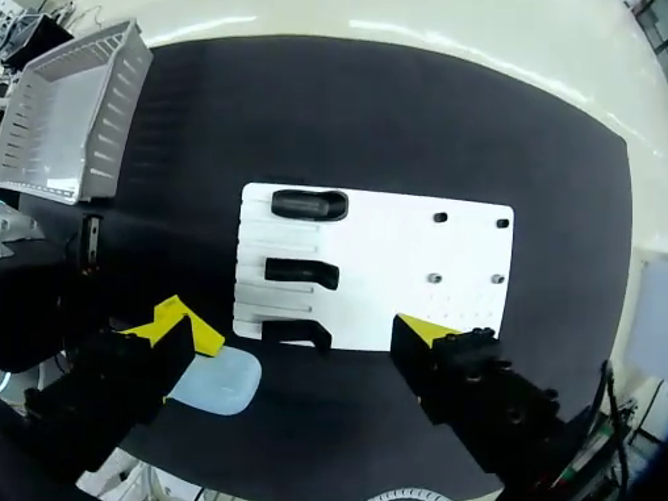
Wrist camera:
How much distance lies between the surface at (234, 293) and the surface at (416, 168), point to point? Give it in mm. I get 221mm.
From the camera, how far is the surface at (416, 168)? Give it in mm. Approximately 265mm.
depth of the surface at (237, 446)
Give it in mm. About 276mm.
